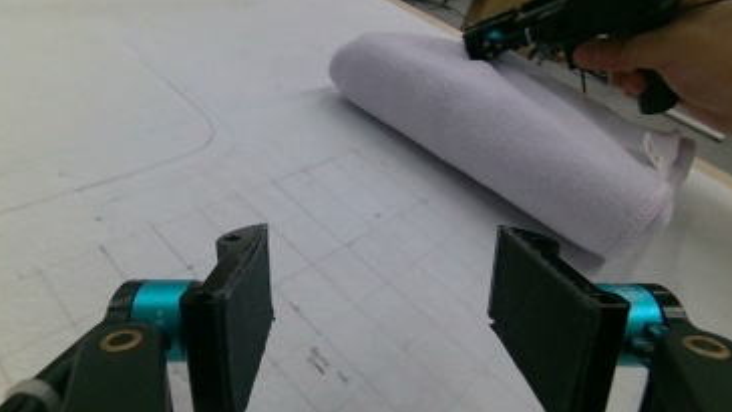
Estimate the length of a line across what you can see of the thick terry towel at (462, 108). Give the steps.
Real span ~ 19.2 cm
Endpoints: (338, 48), (670, 210)
Apparent span = sqrt((670 - 338)**2 + (210 - 48)**2) = 369 px
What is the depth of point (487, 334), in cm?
17.0
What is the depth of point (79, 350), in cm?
6.5
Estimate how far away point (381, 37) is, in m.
0.252
